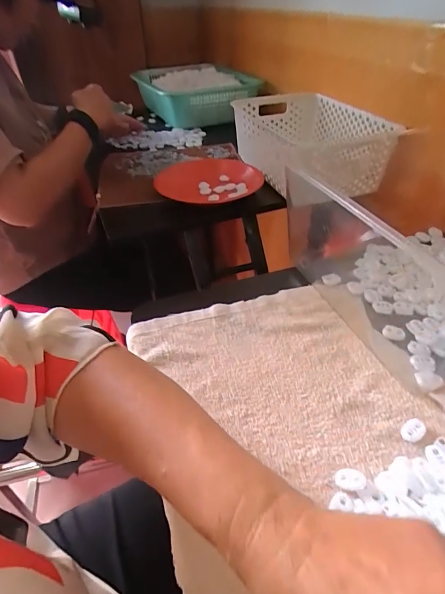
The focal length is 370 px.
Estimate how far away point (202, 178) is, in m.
0.705
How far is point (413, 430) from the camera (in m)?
0.311
